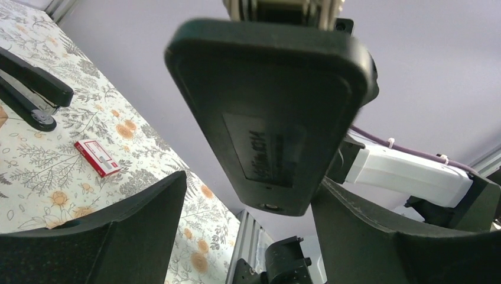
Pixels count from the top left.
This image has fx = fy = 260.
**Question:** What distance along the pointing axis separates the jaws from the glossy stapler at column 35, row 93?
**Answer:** 20.1 centimeters.

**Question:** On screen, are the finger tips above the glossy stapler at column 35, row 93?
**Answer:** No.

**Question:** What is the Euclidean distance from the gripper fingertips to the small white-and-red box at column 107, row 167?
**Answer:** 34.5 centimeters.

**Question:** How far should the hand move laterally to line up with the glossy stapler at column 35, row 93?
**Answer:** Left 30.2 centimeters.

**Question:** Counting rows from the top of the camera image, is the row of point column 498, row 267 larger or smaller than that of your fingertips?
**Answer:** Larger.

